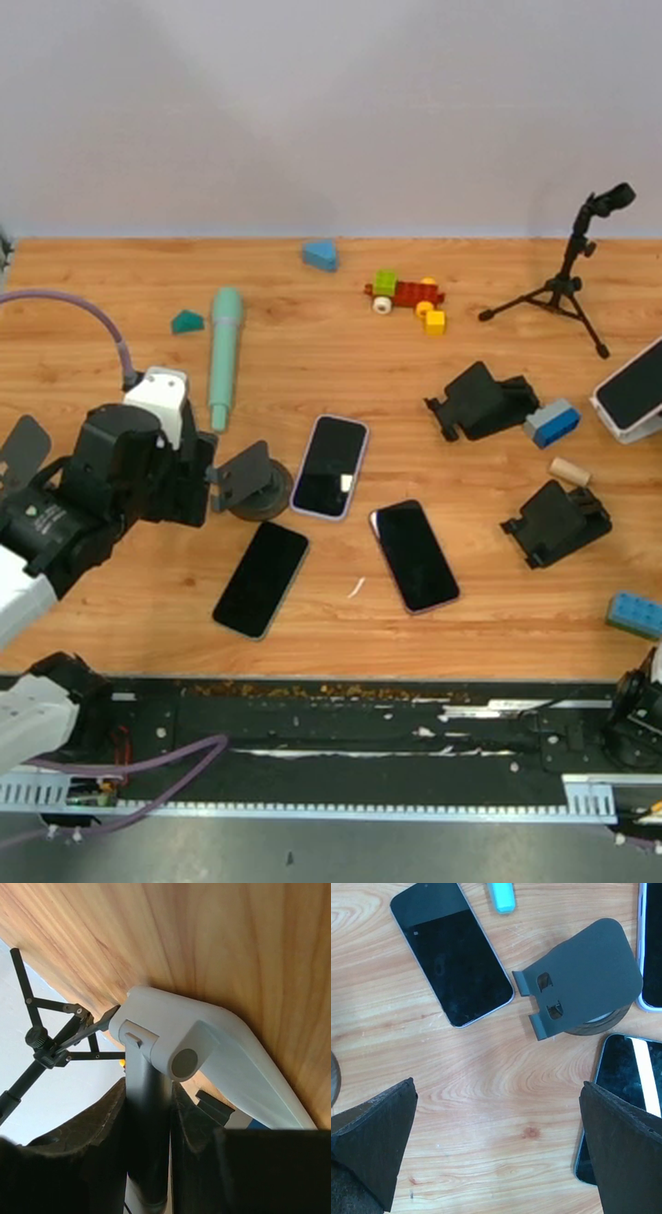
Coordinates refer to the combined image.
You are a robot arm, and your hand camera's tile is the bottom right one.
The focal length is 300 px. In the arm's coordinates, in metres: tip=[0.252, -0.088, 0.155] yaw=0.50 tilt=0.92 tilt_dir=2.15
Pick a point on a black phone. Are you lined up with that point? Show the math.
Black phone: at (452, 952)
Where the gripper would land if it went straight down: (512, 1073)
Gap right in the picture: about -0.059 m
Gap up in the picture: about 0.117 m
Picture right, in the arm's axes = (cos(yaw), sin(yaw)) = (cos(0.50), sin(0.50)) = (0.878, 0.479)
Picture up, in the arm's axes = (-sin(yaw), cos(yaw)) = (-0.479, 0.878)
Move = gap right * picture right + gap up * picture up = -0.059 * (0.878, 0.479) + 0.117 * (-0.479, 0.878) = (-0.108, 0.074) m
New position = tip + move = (0.252, -0.088) + (-0.108, 0.074) = (0.144, -0.014) m
Length of the move = sqrt((-0.108)^2 + 0.074^2) = 0.131 m
Lined up (within 0.02 m)? 0.131 >= 0.02, so no
